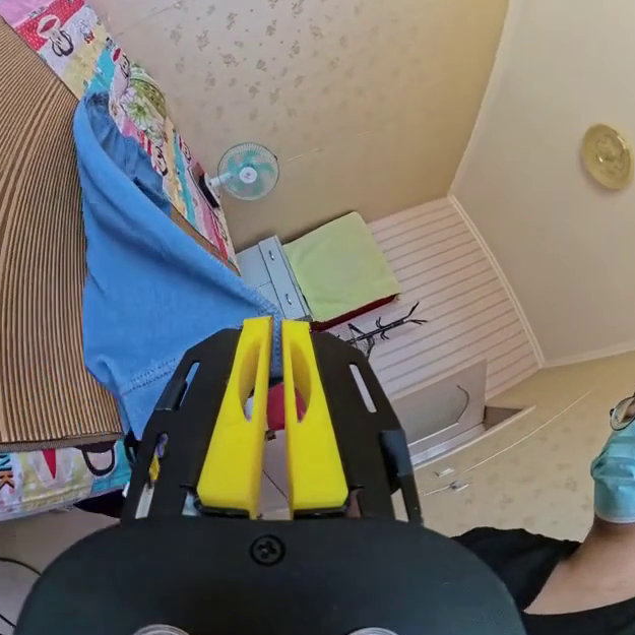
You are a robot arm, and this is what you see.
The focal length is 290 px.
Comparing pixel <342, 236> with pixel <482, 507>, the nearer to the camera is pixel <482, 507>.
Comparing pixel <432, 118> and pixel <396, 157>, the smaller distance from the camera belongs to pixel <432, 118>.
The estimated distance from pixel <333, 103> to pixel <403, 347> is 2.7 meters.
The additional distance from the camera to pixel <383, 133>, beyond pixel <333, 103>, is 0.5 meters.
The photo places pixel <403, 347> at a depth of 3.4 meters.
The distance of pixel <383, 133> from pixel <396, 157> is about 0.4 meters.
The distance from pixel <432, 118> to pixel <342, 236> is 1.7 meters.
